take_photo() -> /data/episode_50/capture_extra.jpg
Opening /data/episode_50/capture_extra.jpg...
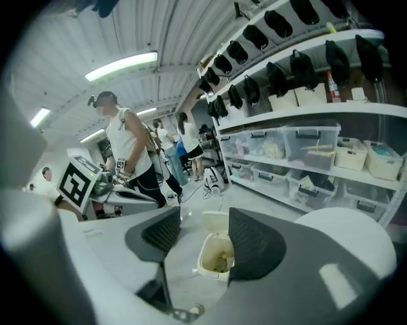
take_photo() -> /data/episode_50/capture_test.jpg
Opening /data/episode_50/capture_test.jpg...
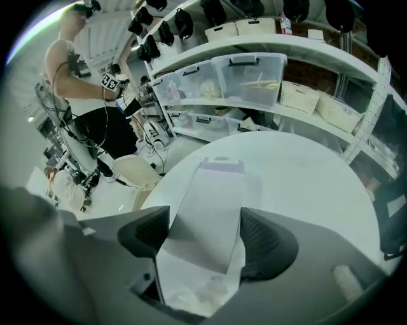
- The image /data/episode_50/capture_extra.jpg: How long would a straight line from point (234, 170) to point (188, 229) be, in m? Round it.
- 1.1 meters or so.
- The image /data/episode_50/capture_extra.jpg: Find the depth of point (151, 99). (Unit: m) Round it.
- Somewhere near 3.0 meters.
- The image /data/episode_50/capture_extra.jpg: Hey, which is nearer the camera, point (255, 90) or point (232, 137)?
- Going with point (255, 90).
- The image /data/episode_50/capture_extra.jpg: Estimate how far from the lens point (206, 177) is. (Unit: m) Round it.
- That's 1.5 meters.
